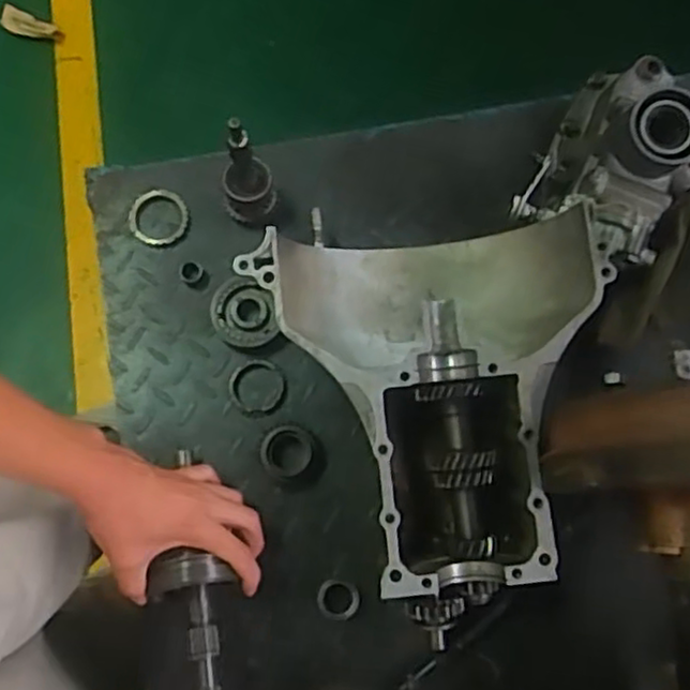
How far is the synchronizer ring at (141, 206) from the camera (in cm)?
71.7
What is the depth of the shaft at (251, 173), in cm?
64.2
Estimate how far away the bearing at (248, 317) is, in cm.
69.6
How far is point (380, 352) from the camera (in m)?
0.565
